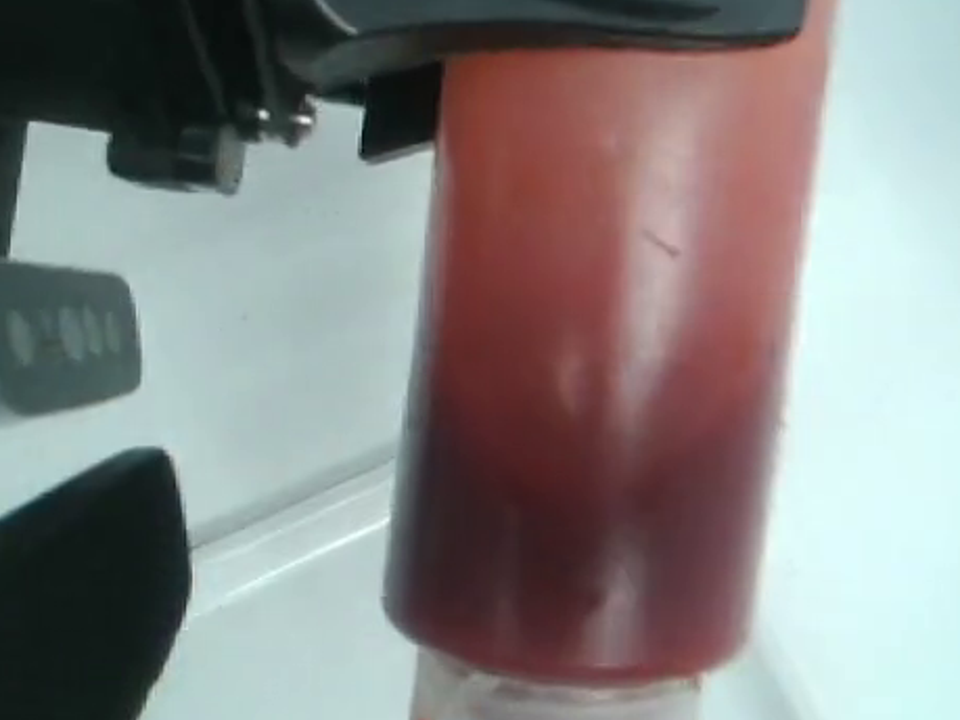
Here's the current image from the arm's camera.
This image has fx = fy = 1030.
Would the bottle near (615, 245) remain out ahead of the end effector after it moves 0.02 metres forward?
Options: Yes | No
No

